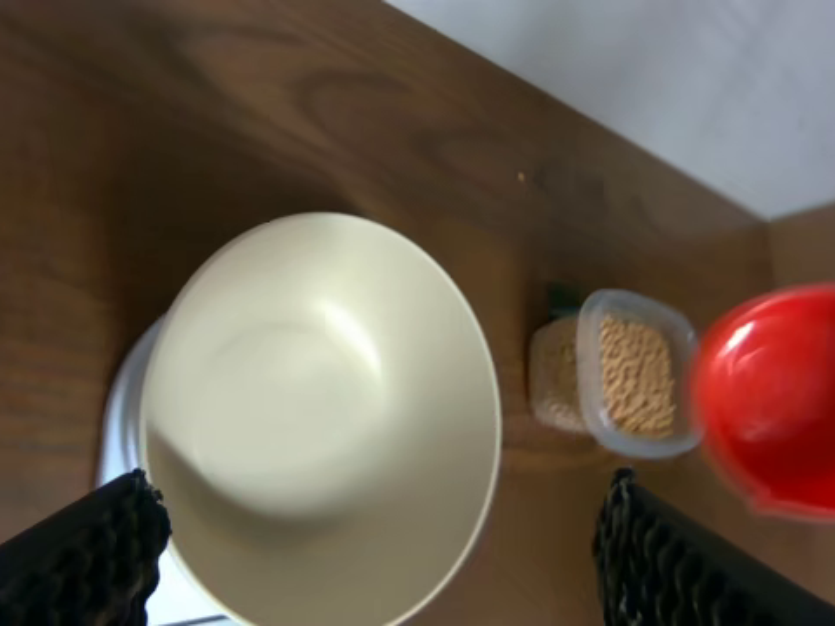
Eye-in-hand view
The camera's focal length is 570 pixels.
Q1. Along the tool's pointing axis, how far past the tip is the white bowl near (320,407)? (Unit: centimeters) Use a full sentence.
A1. In the gripper's forward direction, the gap from the tips to the white bowl near (320,407) measures 17.3 cm.

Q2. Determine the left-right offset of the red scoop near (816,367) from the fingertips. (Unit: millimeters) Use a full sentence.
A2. To line the gripper up with the red scoop near (816,367), it needs to move 122 mm right.

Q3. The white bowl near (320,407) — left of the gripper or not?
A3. Yep.

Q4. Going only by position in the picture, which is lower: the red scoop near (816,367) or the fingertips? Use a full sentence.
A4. The fingertips are lower in the picture.

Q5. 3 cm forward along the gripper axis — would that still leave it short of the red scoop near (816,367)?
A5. Yep.

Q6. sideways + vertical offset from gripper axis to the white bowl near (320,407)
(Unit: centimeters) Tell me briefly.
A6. The gripper should go 3.3 cm left and 10.2 cm down.

